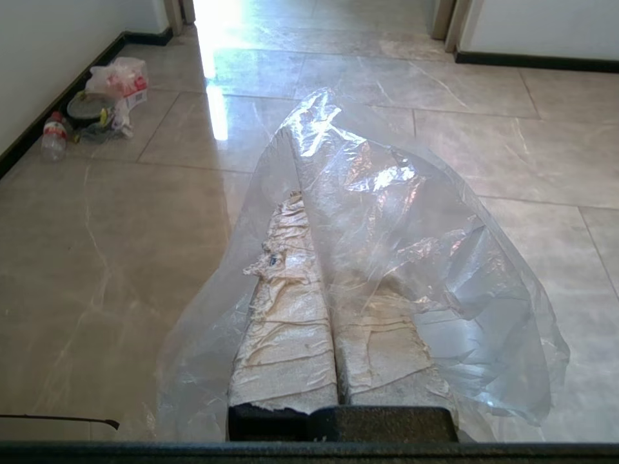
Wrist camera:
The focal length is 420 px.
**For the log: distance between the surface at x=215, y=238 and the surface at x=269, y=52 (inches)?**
39.9 in.

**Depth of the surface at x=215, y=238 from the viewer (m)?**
1.000 m.

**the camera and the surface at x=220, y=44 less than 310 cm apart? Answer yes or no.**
Yes.

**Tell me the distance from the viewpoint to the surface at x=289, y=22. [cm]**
190.6 cm.

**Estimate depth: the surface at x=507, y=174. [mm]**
1203 mm.

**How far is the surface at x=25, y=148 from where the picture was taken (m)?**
1.207 m.

